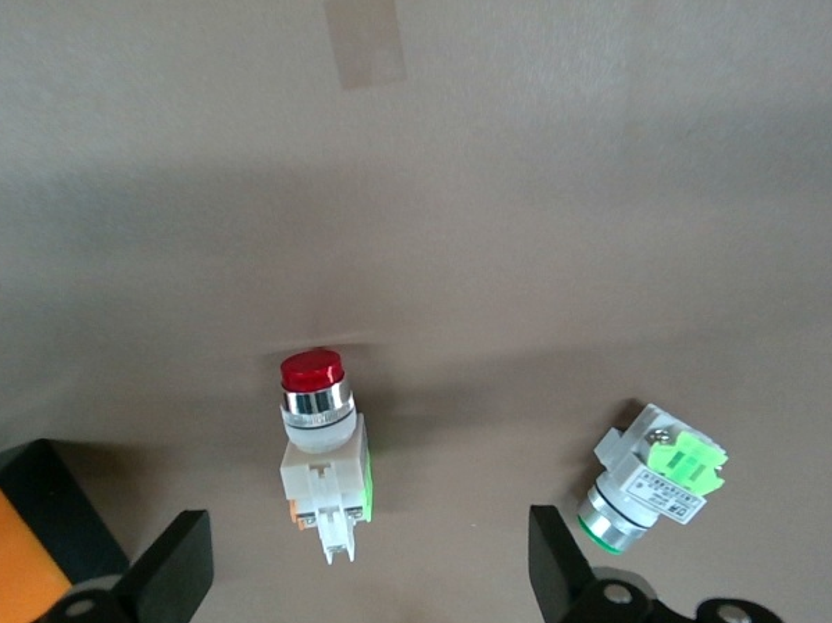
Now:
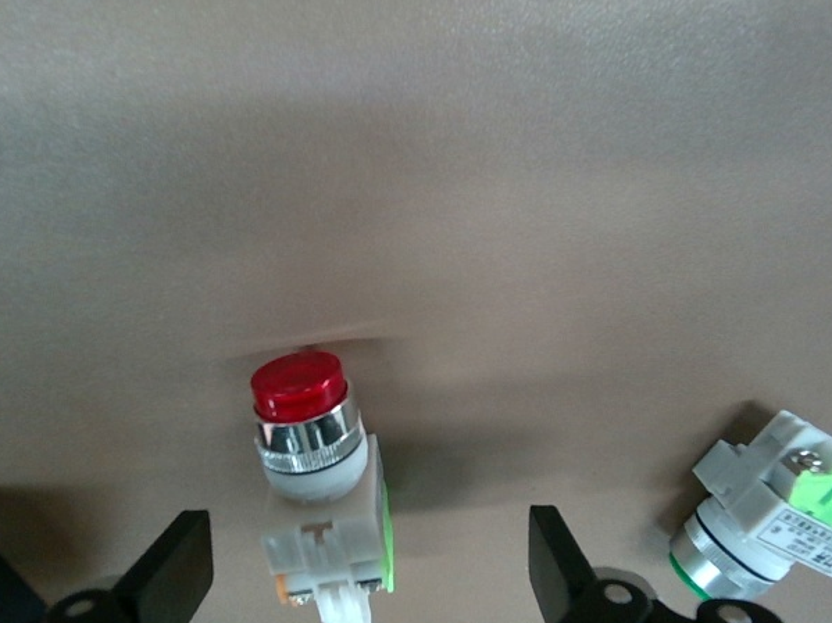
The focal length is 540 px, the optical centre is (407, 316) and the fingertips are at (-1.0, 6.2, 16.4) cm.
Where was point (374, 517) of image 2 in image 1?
[358, 461]
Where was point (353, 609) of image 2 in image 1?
[342, 530]
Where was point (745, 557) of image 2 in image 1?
[624, 509]
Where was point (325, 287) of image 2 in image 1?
[332, 307]
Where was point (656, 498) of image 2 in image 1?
[568, 471]
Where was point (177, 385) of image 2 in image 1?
[226, 371]
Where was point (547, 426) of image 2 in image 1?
[487, 411]
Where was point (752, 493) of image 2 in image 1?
[626, 461]
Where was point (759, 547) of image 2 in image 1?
[630, 500]
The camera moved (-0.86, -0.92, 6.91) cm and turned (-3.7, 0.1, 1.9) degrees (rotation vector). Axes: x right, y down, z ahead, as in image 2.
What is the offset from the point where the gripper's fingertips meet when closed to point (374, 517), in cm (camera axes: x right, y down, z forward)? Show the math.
Same point in image 1: (358, 461)
Lens distortion: small
Without the rotation = (358, 461) rotated by (3.7, -0.1, -1.9) degrees = (362, 426)
Parallax in y = 426 - 517 = -91 px
Pixels from centre = 426 - 316 = 110 px
Depth = (focal length · move down - pixels from centre · move ahead) / parallax = (540 · (-0.92) - 110 · 6.91) / (-91) = (-496.8 - 760.1) / (-91) = -1256.9 / (-91) = 13.8 cm
Right of the camera = (x - centre x) · depth / focal length = (374 - 407) · 13.8 / 540 = -0.8 cm
Down from the camera = (y - centre y) · depth / focal length = (517 - 316) · 13.8 / 540 = 5.1 cm
Offset = (right, down, depth) - fingertips = (-0.8, 5.1, 13.8) - (-1.0, 6.2, 16.4) = (0.2, -1.1, -2.6) cm
If I closed now, would that point be between the fingertips? maybe
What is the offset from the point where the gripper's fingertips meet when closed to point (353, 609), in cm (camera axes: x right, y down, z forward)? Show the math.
Same point in image 1: (342, 530)
Lens distortion: small
Without the rotation = (342, 530) rotated by (3.7, -0.1, -1.9) degrees = (349, 493)
Parallax in y = 493 - 609 = -116 px
Pixels from centre = 493 - 316 = 177 px
Depth = (focal length · move down - pixels from centre · move ahead) / parallax = (540 · (-0.92) - 177 · 6.91) / (-116) = (-496.8 - 1223.07) / (-116) = -1719.87 / (-116) = 14.8 cm
Right of the camera = (x - centre x) · depth / focal length = (353 - 407) · 14.8 / 540 = -1.5 cm
Down from the camera = (y - centre y) · depth / focal length = (609 - 316) · 14.8 / 540 = 8.0 cm
Offset = (right, down, depth) - fingertips = (-1.5, 8.0, 14.8) - (-1.0, 6.2, 16.4) = (-0.5, 1.8, -1.6) cm
If I closed now, would that point be between the fingertips? maybe
